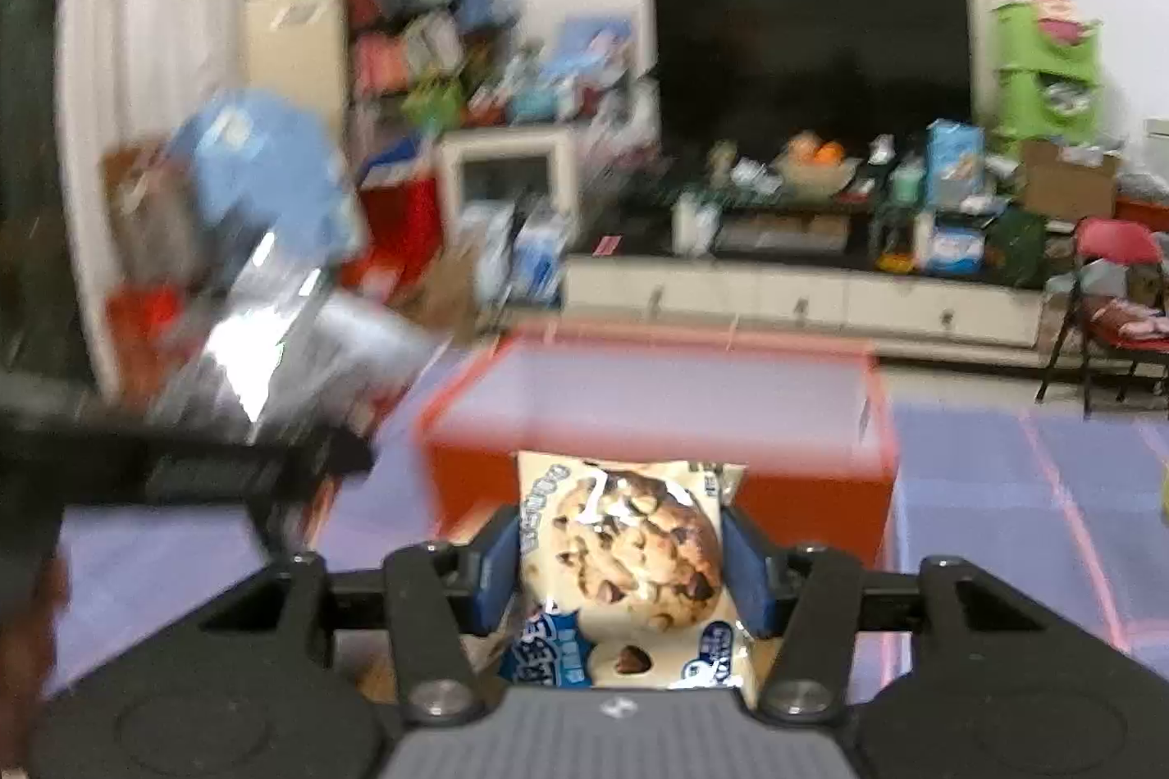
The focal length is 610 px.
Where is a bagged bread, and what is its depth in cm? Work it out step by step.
Pixel: (629, 600)
Opposite edges: (521, 568), (722, 580)
Span in the image = sqrt((722 - 521)^2 + (580 - 568)^2) = 201 px
Actual span: about 3.8 cm
Distance = focal length * actual span / span in the image = 610 * 3.8 / 201 = 11.5 cm
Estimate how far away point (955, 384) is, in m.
1.483
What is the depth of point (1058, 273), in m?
1.337
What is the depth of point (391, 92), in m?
2.157
